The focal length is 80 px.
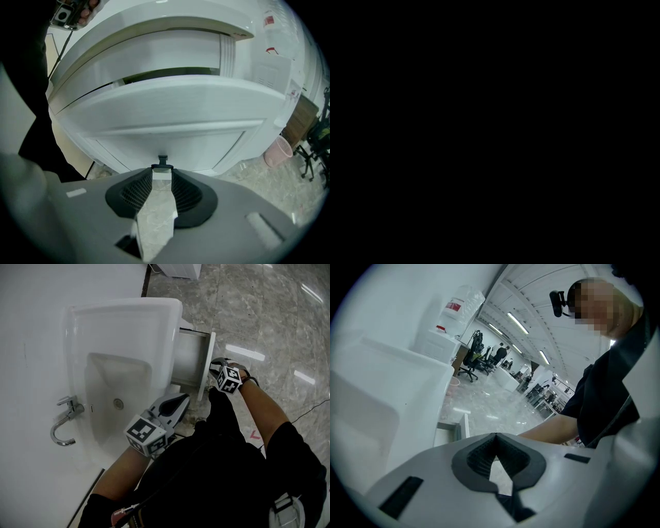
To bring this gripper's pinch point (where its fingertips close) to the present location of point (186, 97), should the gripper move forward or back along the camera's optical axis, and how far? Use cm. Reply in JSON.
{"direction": "back", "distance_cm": 2.9}

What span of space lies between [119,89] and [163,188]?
0.673 meters

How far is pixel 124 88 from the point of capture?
8.2 centimetres

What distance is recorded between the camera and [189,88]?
0.071 metres

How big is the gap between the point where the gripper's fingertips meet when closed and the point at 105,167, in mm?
918

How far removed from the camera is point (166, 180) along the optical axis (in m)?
0.572

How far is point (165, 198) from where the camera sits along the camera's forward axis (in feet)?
1.543

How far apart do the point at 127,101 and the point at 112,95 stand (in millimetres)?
23

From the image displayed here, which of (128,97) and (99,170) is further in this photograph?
(99,170)

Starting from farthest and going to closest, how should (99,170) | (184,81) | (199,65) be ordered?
(99,170) → (199,65) → (184,81)

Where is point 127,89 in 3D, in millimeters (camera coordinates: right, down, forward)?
(-42, -49, 80)

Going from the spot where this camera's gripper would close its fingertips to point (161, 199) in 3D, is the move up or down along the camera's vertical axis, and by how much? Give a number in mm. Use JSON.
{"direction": "down", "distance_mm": 454}

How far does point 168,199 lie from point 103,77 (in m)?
0.744

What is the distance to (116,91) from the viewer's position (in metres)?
0.083

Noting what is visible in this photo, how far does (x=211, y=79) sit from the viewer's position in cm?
6.5

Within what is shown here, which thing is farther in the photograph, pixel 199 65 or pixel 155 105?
pixel 199 65

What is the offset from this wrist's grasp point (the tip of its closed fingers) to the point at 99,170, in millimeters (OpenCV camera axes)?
(-699, 390, 561)

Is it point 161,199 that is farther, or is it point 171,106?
point 161,199

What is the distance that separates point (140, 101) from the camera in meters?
0.086

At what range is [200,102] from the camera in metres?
0.079

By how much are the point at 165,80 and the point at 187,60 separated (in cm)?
11.7

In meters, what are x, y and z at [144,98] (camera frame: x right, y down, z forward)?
(-0.020, -0.037, 0.083)

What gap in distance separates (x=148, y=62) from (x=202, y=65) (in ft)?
0.388

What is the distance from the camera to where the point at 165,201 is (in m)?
0.456

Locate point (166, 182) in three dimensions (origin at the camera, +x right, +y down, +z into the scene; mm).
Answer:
(33, 416, 559)

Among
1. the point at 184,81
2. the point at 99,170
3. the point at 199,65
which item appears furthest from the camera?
the point at 99,170
